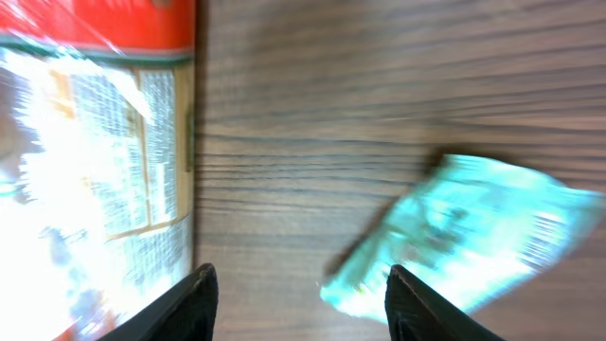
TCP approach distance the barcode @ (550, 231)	0.053 m
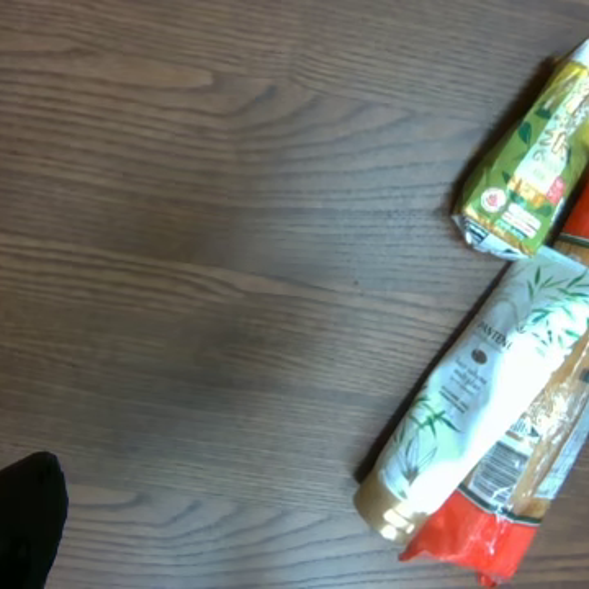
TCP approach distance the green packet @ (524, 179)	0.244 m
